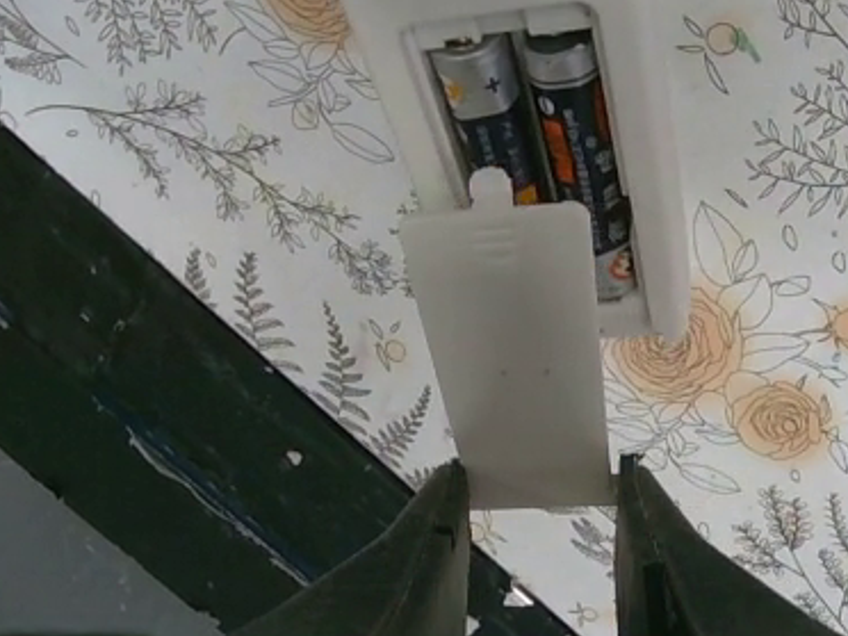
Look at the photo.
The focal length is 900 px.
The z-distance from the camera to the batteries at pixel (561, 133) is 11.6 cm.
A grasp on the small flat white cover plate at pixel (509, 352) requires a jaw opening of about 2.4 cm.
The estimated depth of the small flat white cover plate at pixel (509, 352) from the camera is 12.7 cm.
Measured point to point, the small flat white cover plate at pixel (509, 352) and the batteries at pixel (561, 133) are 3.1 cm apart.
